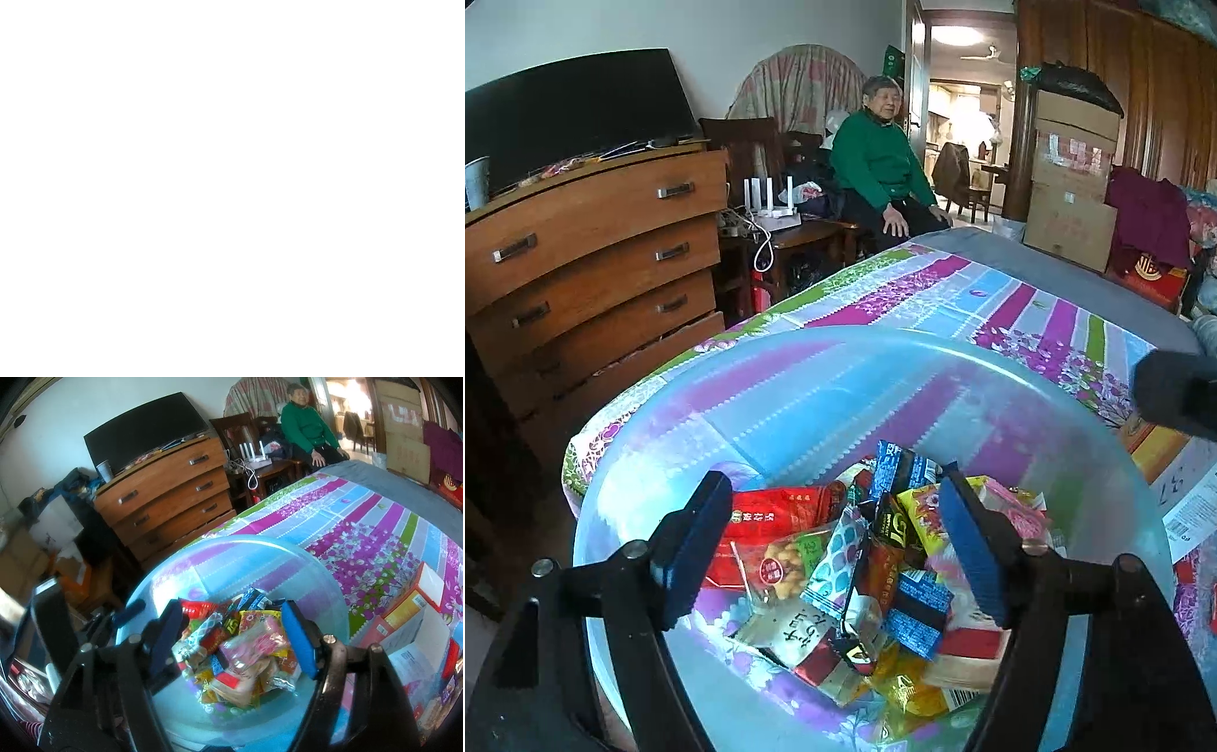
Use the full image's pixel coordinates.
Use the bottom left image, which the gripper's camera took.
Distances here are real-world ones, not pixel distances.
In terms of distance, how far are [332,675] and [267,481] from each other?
1.407 metres

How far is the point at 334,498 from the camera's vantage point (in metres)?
0.569

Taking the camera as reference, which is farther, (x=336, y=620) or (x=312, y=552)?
(x=312, y=552)

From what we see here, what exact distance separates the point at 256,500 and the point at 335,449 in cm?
93.2

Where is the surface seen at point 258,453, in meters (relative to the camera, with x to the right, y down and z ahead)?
(0.258, -0.915, 1.320)

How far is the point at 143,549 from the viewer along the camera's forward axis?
1063 mm

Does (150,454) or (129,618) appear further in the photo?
(150,454)

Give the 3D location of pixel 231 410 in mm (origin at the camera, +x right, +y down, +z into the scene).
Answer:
(31, -1380, 1206)

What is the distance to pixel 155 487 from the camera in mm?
839

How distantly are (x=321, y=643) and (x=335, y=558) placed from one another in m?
0.389

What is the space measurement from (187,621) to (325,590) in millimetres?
184

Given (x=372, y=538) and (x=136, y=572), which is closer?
(x=372, y=538)

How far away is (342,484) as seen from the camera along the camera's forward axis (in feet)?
2.066

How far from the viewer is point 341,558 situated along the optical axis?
1.259ft

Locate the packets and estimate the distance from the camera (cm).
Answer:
(240,654), 21.7 cm

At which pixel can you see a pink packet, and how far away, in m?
(257,645), 0.224 m

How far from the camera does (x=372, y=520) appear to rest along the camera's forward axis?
0.437 metres

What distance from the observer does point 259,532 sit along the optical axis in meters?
0.537

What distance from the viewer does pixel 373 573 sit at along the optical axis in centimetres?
32.3
